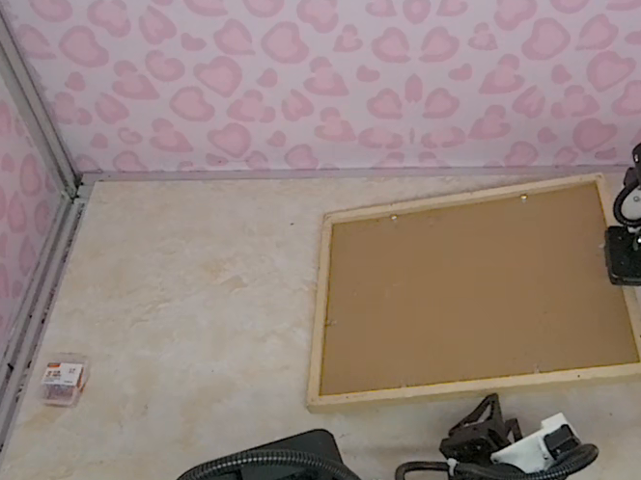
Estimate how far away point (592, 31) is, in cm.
106.1
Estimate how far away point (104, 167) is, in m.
1.25
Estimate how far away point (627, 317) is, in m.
0.92
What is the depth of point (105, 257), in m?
1.13
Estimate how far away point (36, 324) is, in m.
1.07
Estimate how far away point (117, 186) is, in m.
1.23
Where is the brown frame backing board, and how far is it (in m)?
(516, 284), 1.067 m
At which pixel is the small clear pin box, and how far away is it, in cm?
(63, 383), 96.7 cm
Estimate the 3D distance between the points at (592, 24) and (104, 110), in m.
0.77
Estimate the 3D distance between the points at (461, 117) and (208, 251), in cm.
46.0
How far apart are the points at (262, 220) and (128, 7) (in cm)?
37.3
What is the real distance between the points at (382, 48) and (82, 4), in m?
0.43
